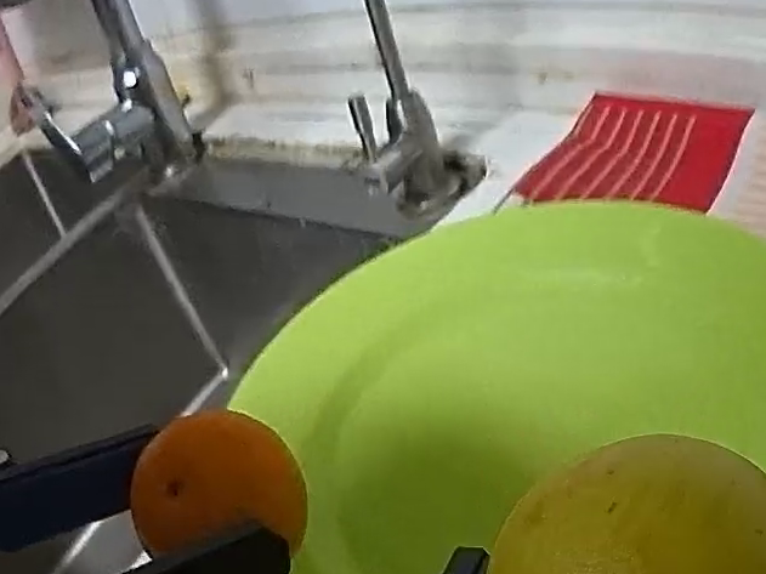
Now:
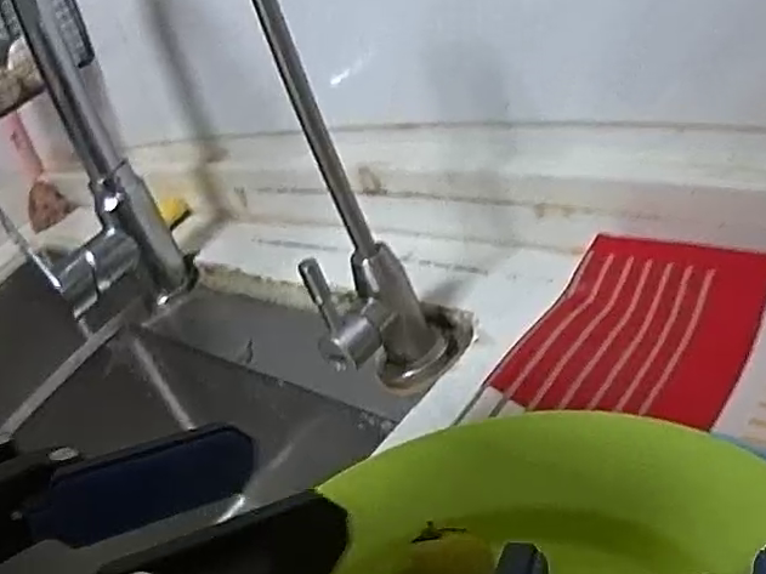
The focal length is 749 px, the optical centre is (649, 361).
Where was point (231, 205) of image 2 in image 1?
[236, 89]
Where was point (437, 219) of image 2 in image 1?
[447, 85]
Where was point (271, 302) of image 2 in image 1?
[284, 163]
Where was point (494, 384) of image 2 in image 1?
[518, 191]
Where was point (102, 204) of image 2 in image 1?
[121, 79]
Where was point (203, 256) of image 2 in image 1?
[211, 132]
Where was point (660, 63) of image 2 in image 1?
out of view
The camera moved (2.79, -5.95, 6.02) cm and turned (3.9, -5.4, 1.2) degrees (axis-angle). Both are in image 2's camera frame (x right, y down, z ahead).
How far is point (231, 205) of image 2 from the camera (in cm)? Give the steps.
In image 1: (236, 89)
Lens distortion: too large to triangulate
Estimated depth ≈ 49.8 cm
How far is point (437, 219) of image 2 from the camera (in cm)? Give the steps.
In image 1: (447, 85)
Lens distortion: too large to triangulate
Estimated depth ≈ 39.3 cm
